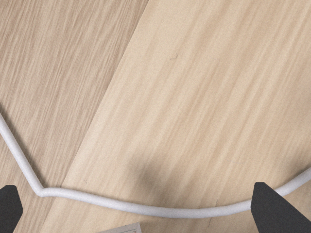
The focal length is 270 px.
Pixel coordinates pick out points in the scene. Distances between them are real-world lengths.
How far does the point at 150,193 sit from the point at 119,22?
5.01 inches

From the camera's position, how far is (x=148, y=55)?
195 millimetres

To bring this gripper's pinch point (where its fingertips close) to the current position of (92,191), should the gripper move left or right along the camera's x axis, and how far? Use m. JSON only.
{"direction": "left", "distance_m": 0.037}

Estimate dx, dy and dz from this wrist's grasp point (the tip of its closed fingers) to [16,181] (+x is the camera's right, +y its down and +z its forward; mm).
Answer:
(-94, 14, 82)

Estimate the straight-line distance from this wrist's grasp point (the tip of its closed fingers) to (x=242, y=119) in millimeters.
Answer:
110

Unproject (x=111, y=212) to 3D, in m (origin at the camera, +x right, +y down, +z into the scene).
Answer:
(-0.032, 0.069, 0.192)

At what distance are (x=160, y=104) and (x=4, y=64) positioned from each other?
0.396ft

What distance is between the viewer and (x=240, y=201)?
189 mm

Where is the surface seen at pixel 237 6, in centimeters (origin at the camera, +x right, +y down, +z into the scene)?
(6.0, -8.0, 19.4)

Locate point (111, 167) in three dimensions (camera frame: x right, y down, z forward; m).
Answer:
(-0.032, 0.037, 0.193)

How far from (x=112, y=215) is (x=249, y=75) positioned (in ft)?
0.463

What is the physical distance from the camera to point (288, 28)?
0.193 m

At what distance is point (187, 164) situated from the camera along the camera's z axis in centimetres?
19.1

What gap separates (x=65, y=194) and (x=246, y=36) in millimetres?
172

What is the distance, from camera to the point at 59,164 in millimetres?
196

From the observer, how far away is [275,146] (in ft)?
0.623

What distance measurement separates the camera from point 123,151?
193 mm

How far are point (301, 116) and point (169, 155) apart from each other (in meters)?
0.098

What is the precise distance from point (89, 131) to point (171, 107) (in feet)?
0.204

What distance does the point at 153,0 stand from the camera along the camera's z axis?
0.196 m

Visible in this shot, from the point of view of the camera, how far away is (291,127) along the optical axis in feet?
0.624
